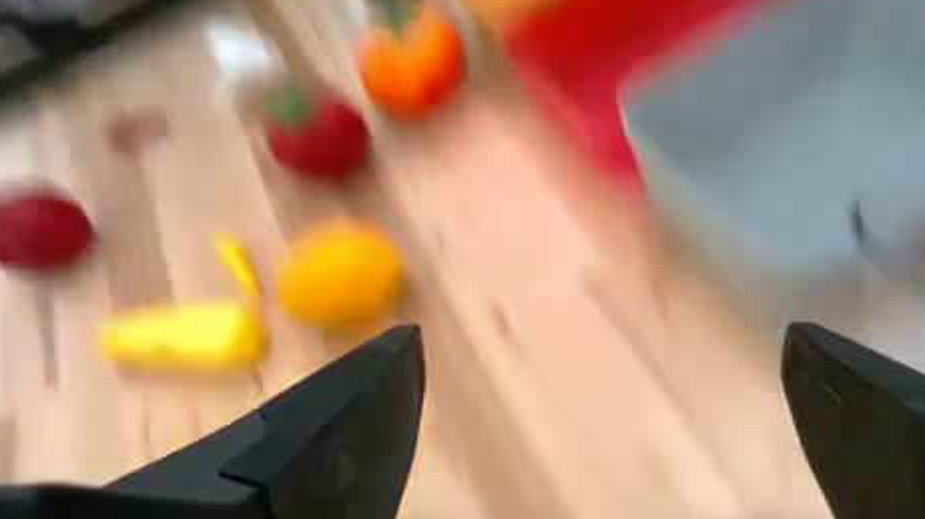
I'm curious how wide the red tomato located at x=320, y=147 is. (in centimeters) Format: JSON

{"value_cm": 6.3}

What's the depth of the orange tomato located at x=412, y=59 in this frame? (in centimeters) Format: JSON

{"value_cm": 44.7}

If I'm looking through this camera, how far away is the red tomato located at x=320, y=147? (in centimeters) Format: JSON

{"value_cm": 43.2}

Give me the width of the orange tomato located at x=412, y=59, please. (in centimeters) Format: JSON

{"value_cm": 7.4}

